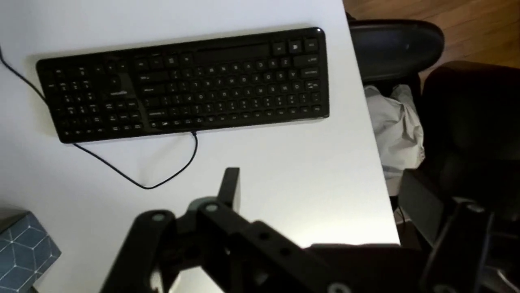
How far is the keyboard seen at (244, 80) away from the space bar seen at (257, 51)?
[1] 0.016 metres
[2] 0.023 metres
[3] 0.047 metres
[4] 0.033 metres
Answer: 3
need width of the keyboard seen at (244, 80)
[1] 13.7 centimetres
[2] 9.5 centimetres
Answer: 1
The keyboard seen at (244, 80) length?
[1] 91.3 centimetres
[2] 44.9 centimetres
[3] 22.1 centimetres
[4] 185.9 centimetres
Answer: 2
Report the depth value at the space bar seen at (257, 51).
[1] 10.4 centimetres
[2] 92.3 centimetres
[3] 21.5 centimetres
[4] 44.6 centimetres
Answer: 4
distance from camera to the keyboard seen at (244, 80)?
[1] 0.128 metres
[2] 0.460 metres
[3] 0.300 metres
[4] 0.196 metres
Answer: 2
